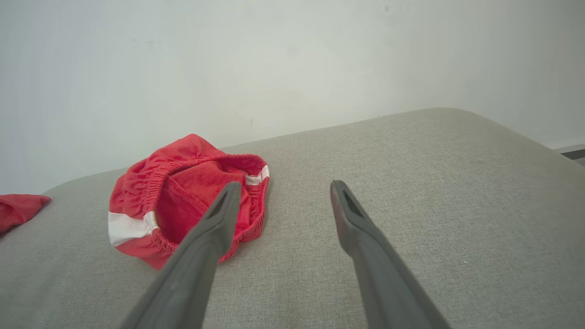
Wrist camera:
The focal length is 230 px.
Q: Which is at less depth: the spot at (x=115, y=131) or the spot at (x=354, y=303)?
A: the spot at (x=354, y=303)
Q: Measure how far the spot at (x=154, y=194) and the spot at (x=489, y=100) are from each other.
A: around 0.815 m
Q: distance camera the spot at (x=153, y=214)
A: around 0.202 m
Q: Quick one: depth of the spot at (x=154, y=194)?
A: around 0.212 m
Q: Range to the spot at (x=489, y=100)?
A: around 0.597 m
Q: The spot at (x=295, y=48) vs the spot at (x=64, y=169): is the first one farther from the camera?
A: no
